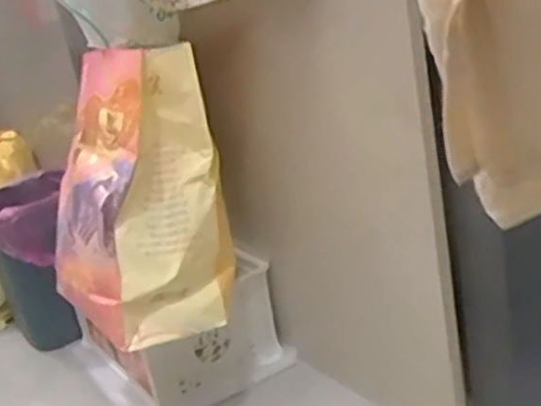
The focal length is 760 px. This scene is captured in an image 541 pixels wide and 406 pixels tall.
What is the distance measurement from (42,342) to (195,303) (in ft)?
1.504

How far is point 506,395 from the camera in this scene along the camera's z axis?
0.791m

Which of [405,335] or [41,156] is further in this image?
[41,156]

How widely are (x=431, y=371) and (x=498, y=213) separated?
644 mm

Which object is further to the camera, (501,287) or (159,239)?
(159,239)

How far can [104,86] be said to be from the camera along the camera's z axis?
0.918 metres

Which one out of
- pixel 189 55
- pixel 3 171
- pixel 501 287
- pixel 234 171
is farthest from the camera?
pixel 3 171

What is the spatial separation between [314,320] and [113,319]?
0.312 metres

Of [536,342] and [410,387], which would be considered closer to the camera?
[536,342]

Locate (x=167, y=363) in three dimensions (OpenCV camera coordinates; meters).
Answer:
(-0.138, 0.213, 1.010)

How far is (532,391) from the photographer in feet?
2.666

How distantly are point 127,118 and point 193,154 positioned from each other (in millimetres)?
90

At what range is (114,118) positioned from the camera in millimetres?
884

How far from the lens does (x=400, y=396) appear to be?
1063mm

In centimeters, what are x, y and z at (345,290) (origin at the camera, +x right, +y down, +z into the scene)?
(10.3, 12.0, 105.7)

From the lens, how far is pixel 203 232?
35.47 inches

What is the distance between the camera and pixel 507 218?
0.449 metres

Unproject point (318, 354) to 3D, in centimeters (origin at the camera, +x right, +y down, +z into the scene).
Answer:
(6.8, 21.4, 108.4)

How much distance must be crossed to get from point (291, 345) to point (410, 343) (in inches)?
6.46

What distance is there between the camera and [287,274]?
105.8cm

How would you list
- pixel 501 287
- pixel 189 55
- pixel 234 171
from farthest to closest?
pixel 234 171, pixel 189 55, pixel 501 287

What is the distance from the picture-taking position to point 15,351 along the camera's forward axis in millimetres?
1255

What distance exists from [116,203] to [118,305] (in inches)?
4.63
